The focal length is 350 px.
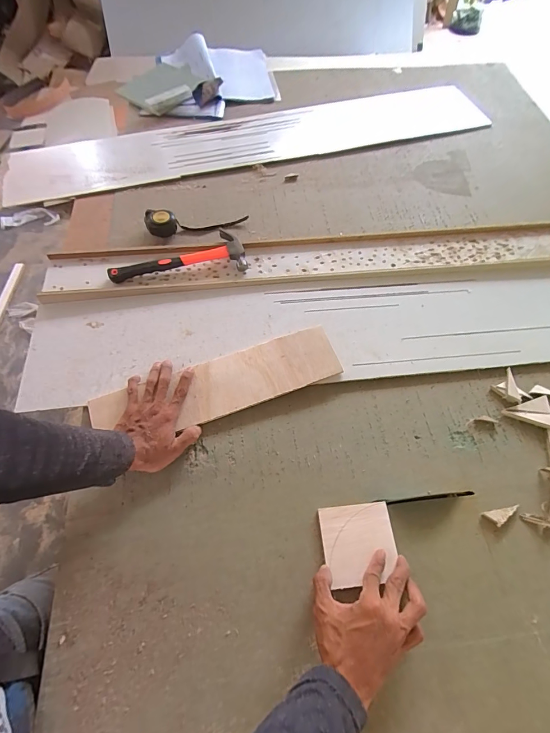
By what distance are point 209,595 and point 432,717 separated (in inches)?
11.75

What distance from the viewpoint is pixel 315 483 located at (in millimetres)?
540

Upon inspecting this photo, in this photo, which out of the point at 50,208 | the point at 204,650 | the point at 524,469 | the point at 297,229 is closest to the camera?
the point at 204,650

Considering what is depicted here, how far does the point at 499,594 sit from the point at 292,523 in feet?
0.952

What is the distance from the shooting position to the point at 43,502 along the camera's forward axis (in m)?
1.228

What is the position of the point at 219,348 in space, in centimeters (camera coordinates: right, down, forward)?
(-10.1, -3.2, 64.3)

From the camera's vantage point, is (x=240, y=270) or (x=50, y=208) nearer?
(x=240, y=270)

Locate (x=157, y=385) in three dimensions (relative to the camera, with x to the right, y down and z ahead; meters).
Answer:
(-0.187, 0.031, 0.566)

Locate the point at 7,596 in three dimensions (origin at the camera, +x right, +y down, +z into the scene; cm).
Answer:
(-37.3, 32.1, 49.3)

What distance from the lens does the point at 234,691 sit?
423mm

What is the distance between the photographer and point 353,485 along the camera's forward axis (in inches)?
21.18

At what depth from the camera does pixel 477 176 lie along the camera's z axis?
85.2 centimetres

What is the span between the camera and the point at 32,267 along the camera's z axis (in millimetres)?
1682

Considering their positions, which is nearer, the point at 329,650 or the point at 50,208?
the point at 329,650

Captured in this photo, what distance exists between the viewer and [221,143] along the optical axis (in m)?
0.893

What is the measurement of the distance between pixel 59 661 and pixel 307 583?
316 millimetres

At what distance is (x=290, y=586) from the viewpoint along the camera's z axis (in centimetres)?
47.3

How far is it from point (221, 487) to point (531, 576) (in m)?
0.446

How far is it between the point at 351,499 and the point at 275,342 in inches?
11.25

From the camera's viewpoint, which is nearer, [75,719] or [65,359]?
[75,719]

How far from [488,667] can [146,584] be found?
1.464ft

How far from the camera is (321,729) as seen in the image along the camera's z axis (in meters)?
0.329

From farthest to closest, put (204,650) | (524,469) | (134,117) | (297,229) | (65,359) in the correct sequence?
(134,117) → (297,229) → (65,359) → (524,469) → (204,650)
